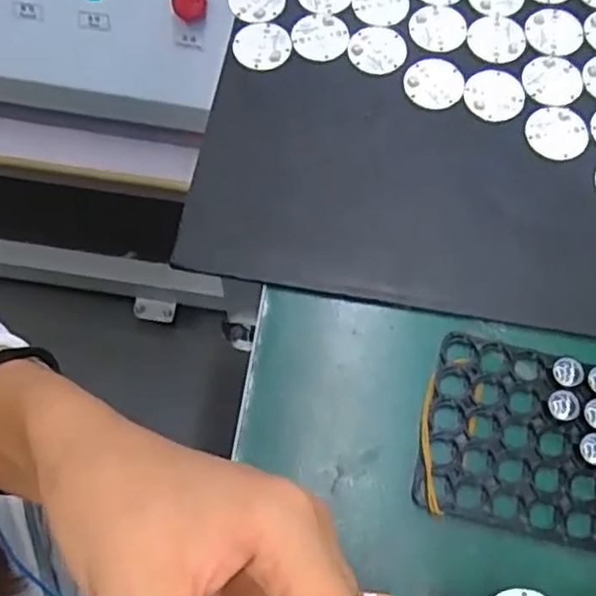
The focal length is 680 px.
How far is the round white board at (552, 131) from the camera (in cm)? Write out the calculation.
Edges: (524, 133), (588, 133)
Actual span ≈ 4.2 cm
Span in the image = 588 - 524 = 64 px
Distance from the camera = focal length × actual span / span in the image = 680 × 4.2 / 64 = 44.6 cm
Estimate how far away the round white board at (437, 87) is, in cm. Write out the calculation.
Edges: (402, 84), (464, 84)
Actual span ≈ 4.1 cm
Span in the image = 464 - 402 = 62 px
Distance from the camera = focal length × actual span / span in the image = 680 × 4.1 / 62 = 45.0 cm
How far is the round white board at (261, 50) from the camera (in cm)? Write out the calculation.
Edges: (231, 47), (291, 47)
Actual span ≈ 4.1 cm
Span in the image = 291 - 231 = 60 px
Distance from the camera = focal length × actual span / span in the image = 680 × 4.1 / 60 = 46.5 cm
